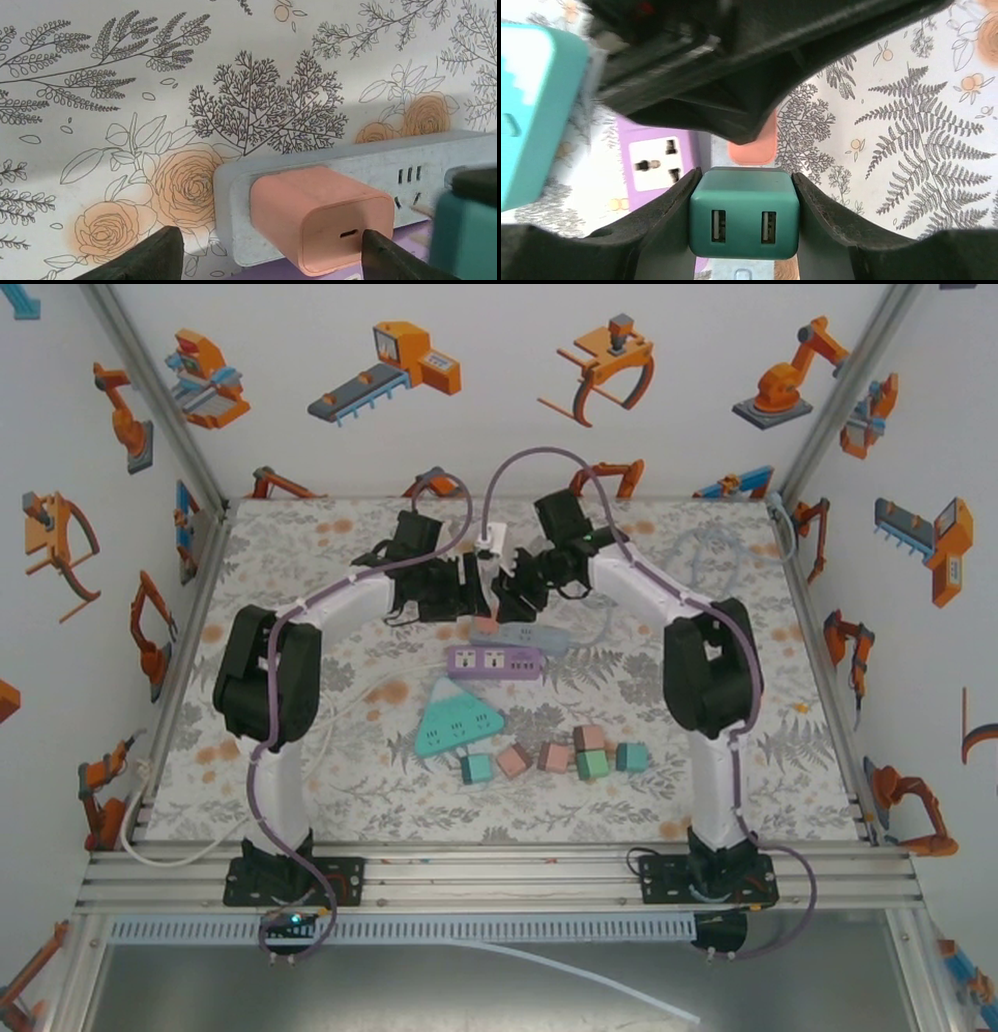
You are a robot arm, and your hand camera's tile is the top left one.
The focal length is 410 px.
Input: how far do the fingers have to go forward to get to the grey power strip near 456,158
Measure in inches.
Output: 3.0 in or so.
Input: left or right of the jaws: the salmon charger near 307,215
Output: Pretty sure it's right.
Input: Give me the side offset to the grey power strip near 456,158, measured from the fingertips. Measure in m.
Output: Just about 0.104 m right.
